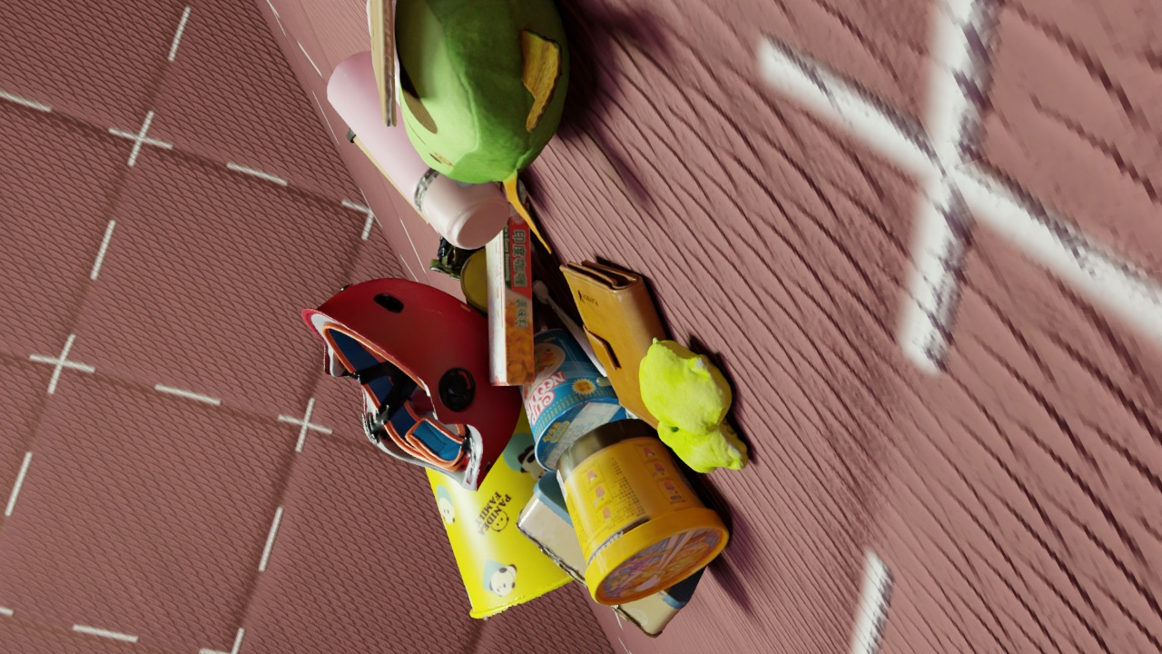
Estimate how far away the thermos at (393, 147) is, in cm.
70.3
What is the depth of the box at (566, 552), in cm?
76.5
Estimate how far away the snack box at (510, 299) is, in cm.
73.7
